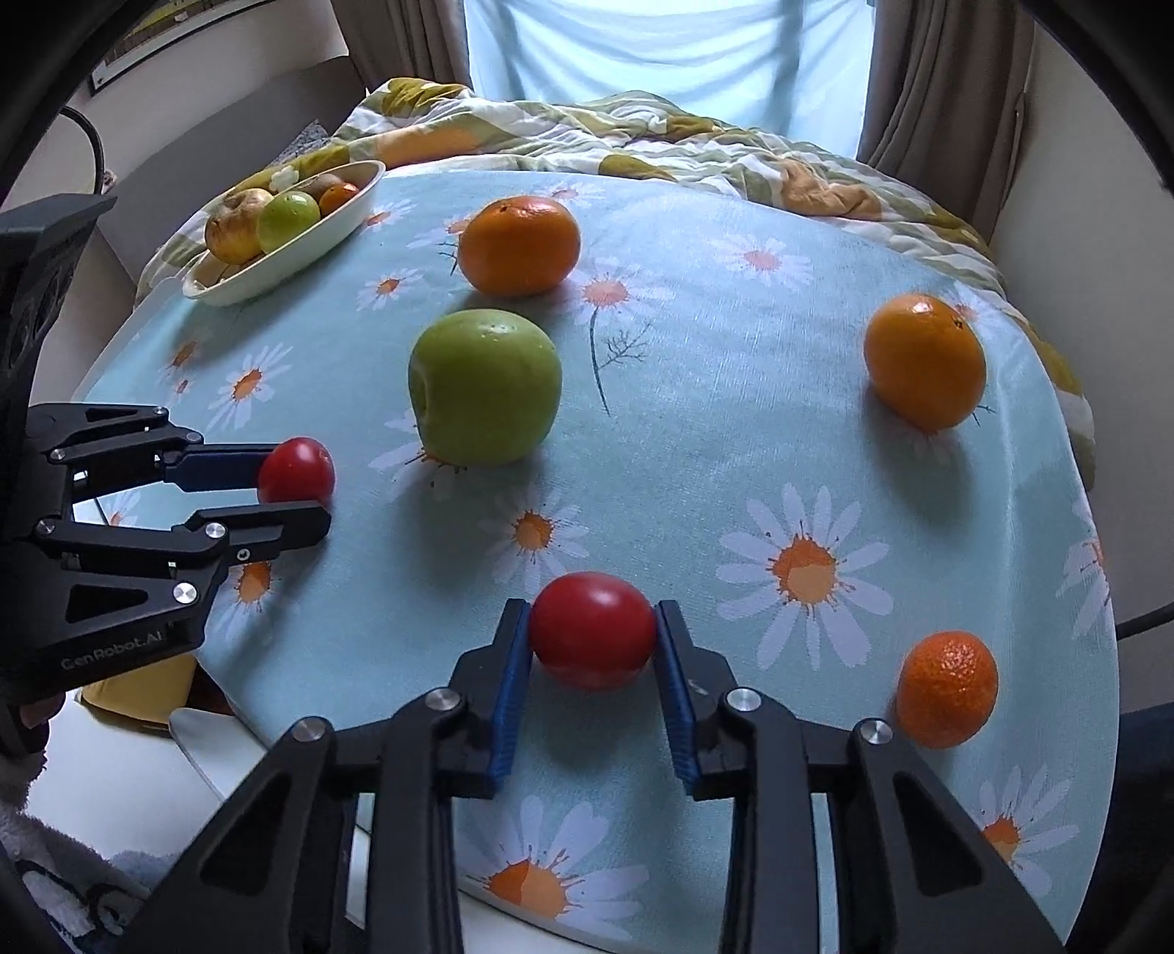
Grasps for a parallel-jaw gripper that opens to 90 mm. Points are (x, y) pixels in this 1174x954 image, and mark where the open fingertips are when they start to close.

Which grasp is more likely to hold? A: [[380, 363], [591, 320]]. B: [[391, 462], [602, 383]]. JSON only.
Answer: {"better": "B", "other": "misses"}

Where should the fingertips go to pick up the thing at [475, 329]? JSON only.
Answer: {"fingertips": [[373, 426], [612, 364]]}

